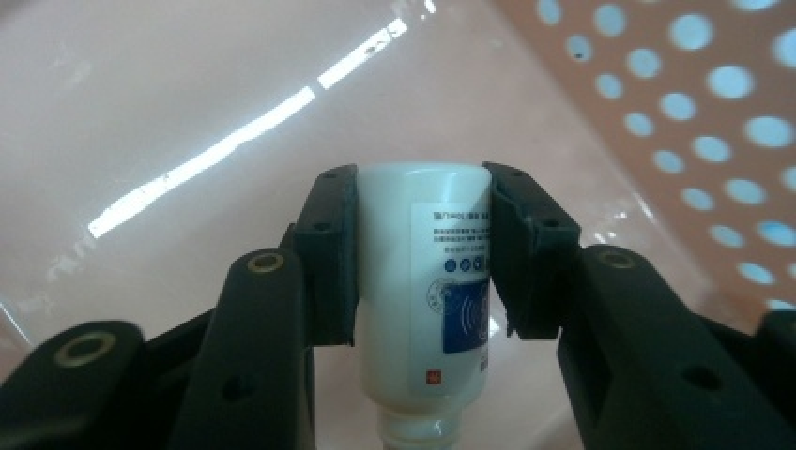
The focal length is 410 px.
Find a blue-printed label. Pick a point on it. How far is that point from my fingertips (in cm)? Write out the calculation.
Where the fingertips would meet: pixel (416, 207), depth ≈ 10.8 cm
Blue-printed label: pixel (425, 300), depth ≈ 9.2 cm
Forward = object depth - fingertip depth = 9.2 - 10.8 = -1.6 cm
Right of the fingertips ≈ 0.1 cm
Down from the fingertips ≈ 2.2 cm
Total distance = √(forward² + right² + down²) = √((-1.6)² + 0.1² + 2.2²) = 2.7 cm
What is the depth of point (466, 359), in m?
0.10
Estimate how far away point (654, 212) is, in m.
0.14
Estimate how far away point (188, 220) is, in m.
0.14
